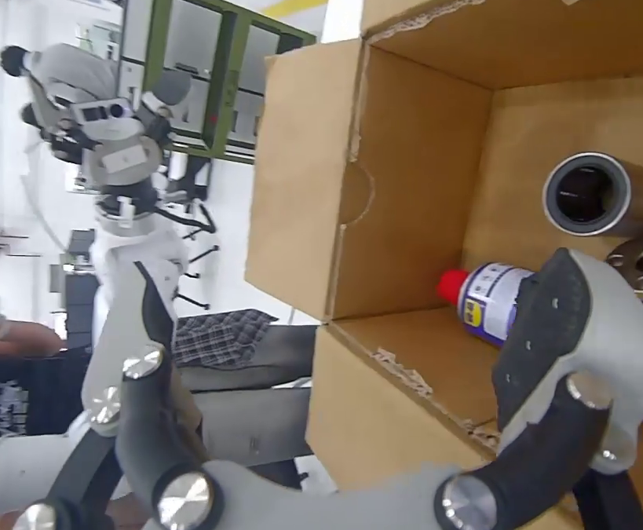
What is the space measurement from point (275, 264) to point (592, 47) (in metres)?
0.298

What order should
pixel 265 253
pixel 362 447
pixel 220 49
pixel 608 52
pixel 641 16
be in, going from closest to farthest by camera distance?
pixel 641 16 < pixel 608 52 < pixel 362 447 < pixel 265 253 < pixel 220 49

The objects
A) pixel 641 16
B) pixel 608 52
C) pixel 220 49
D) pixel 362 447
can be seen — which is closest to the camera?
pixel 641 16

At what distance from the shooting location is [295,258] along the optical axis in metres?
0.344

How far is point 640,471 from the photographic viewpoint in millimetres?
171

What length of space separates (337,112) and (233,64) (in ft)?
4.963

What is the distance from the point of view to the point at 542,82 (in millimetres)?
286

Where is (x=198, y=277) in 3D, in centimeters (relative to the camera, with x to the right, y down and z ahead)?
(-108.6, 11.1, 331.6)

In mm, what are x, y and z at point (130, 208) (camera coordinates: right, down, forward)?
(-207, -60, 408)

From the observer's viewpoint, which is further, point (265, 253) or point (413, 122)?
point (265, 253)

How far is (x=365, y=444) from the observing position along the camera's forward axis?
0.272m

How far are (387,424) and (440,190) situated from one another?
0.205m

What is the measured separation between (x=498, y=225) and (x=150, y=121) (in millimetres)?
357

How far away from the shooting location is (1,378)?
70.8cm

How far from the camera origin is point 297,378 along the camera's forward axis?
3.298ft

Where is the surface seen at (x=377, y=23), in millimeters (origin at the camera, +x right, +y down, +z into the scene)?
(36, -166, 245)

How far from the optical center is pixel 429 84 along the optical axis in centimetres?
29.9

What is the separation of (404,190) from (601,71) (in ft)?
0.550

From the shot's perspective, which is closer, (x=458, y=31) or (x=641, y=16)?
(x=641, y=16)

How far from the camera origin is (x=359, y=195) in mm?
300

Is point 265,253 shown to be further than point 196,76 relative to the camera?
No

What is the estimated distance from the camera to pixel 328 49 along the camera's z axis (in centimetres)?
29.1

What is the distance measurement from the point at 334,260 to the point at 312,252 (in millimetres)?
27
